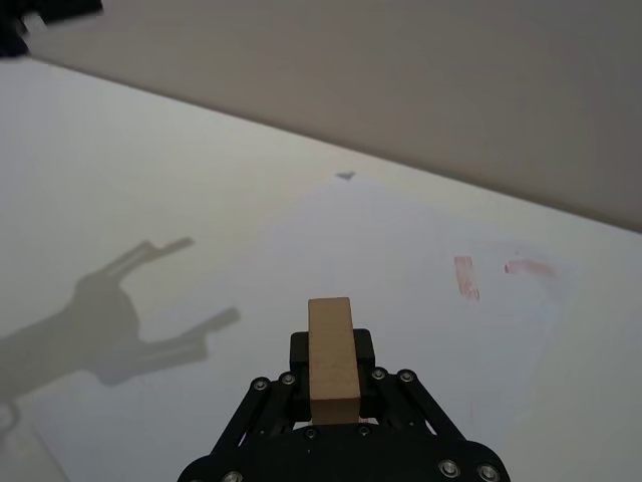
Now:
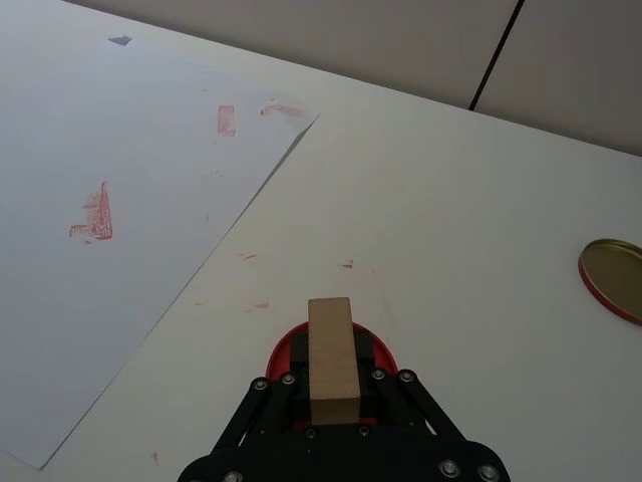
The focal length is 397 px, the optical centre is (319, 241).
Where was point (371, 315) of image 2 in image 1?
out of view
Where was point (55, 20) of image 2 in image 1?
[285, 155]
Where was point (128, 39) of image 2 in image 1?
[353, 174]
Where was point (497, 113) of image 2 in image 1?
out of view
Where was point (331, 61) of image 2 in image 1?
[574, 202]
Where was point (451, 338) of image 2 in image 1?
out of view
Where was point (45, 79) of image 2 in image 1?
[281, 219]
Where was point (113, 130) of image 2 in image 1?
[349, 282]
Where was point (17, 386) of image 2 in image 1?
out of view
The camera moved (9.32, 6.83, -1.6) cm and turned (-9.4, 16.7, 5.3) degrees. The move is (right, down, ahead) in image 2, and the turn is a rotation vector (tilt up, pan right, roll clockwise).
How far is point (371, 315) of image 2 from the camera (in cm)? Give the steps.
In image 1: out of view, so can't triangulate
Depth ≈ 22.2 cm
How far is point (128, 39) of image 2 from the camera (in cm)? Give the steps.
In image 1: (353, 174)
Lens distortion: small
With the camera's turn undone = (353, 174) rotated by (9.4, -16.7, -5.3) degrees = (225, 104)
Shift in x = 225 - 128 = 97 px
Pixels from centre = 225 - 319 = -94 px
Depth = (focal length · move right - pixels from centre · move ahead) / shift = (397 · 9.32 - (-94) · (-1.6)) / 97 = (3700.04 - 150.4) / 97 = 3549.64 / 97 = 36.6 cm
